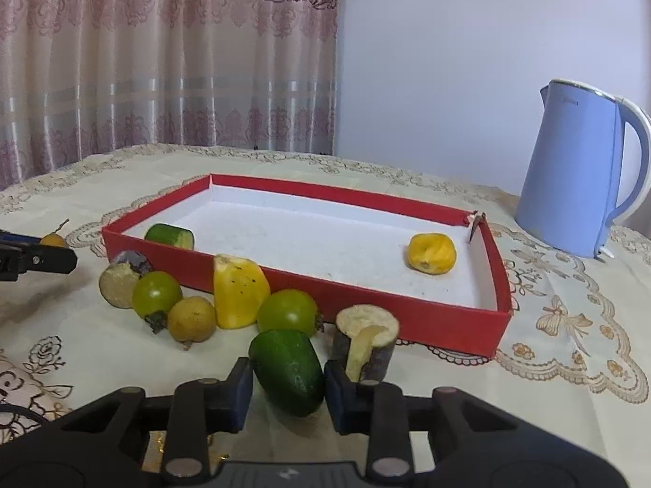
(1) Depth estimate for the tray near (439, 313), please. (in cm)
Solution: Approx. 19 cm.
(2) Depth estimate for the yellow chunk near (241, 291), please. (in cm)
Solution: Approx. 20 cm.
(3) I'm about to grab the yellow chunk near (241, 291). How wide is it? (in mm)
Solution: Approx. 35 mm.
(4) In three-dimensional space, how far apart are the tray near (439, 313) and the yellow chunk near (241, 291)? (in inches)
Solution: Approx. 5 in.
